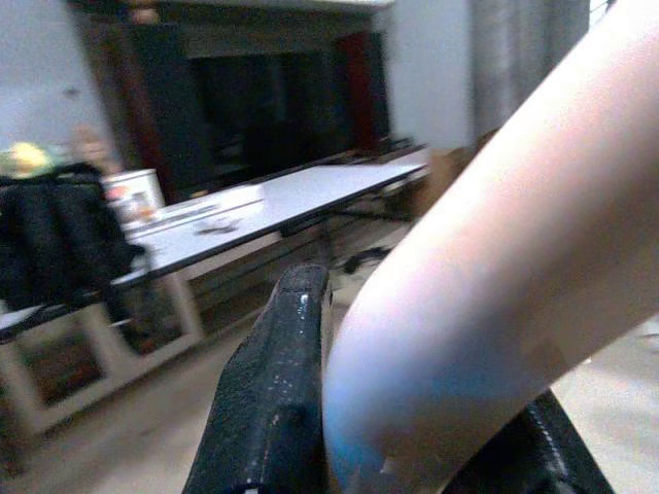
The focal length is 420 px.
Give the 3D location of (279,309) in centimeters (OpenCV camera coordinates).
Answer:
(-0.9, 1.1, 7.3)

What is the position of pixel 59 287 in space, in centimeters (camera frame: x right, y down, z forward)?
(-53.5, 8.2, 80.9)

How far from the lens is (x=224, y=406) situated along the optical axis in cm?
6.0

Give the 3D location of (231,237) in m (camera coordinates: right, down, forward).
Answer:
(-0.264, -0.023, 1.102)

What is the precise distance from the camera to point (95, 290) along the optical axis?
2.784 feet

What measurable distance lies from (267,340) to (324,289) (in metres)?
0.02

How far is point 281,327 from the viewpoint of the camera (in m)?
0.07

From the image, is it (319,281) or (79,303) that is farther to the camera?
(79,303)

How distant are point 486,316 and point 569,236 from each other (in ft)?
0.05

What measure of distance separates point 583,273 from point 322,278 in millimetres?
49

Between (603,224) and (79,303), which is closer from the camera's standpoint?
(603,224)

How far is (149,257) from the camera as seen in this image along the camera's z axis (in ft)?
3.33

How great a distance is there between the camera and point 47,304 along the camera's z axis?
816mm

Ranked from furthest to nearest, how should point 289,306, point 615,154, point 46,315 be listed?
point 46,315, point 289,306, point 615,154

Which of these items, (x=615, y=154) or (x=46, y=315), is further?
(x=46, y=315)

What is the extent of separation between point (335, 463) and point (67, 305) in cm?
94.3

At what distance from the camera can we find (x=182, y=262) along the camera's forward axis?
979mm

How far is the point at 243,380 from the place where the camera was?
62 mm

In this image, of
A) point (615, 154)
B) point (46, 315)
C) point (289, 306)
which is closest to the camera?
point (615, 154)

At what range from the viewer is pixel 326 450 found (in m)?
0.06

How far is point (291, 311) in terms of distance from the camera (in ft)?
0.23

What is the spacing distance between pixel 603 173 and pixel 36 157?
1109 millimetres
